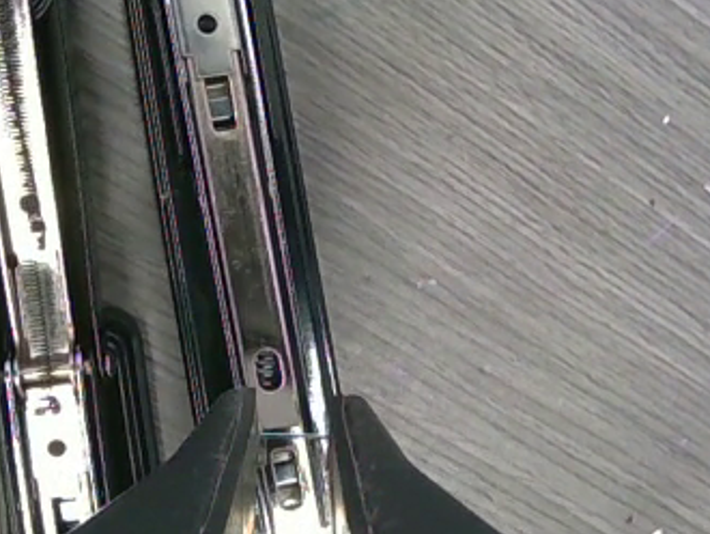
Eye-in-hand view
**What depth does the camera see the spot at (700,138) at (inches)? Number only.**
8.5

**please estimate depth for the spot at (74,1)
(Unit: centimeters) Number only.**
18.7

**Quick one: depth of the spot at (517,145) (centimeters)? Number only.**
20.8

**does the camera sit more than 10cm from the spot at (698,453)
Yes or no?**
yes

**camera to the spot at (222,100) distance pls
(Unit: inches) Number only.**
6.6

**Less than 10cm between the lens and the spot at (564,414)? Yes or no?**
no

